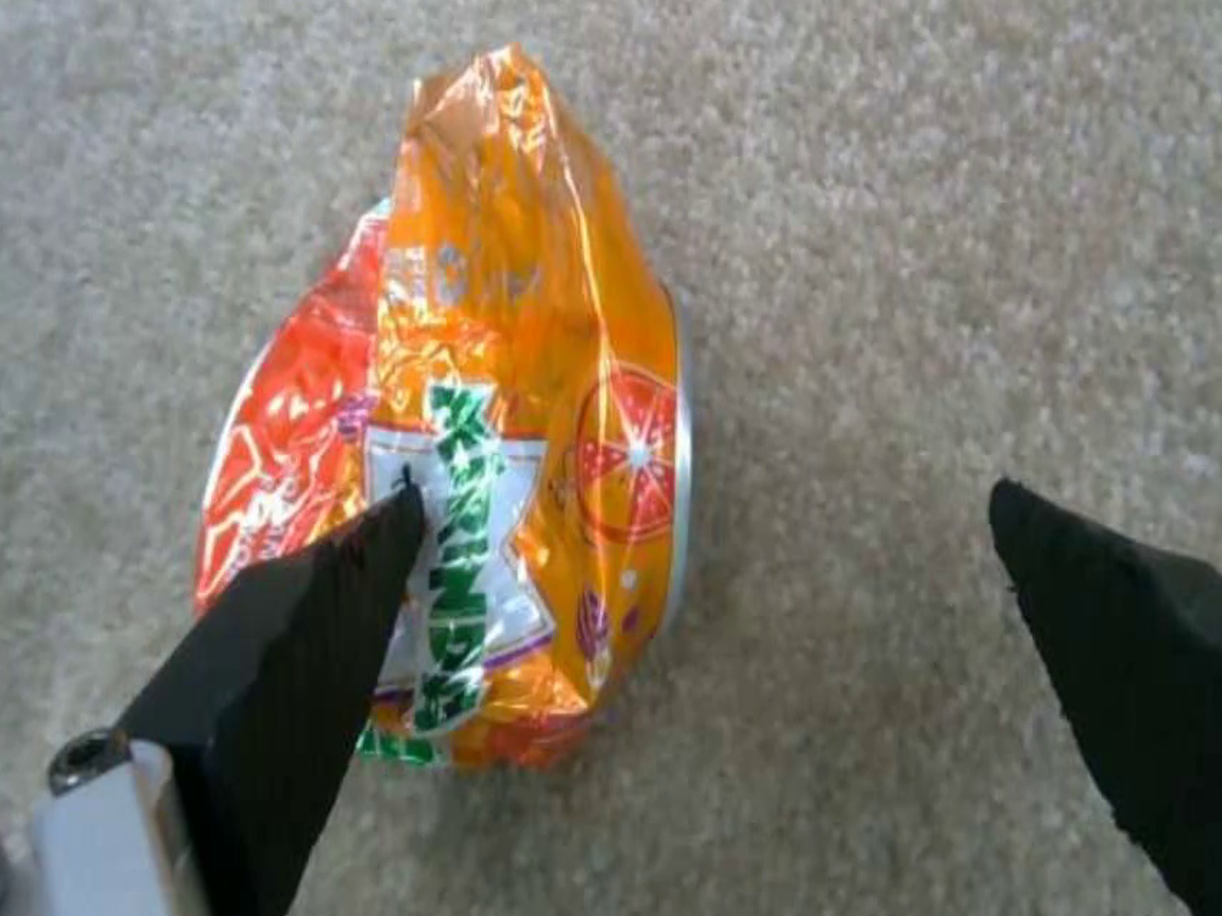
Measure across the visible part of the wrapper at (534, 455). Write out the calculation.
Real size ≈ 8.2 cm
Opposite edges: (291, 315), (685, 543)
Apparent size = √((685 - 291)² + (543 - 315)²) = 455 px
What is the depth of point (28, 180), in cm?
18.2
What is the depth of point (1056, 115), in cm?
16.2
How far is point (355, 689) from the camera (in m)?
0.097
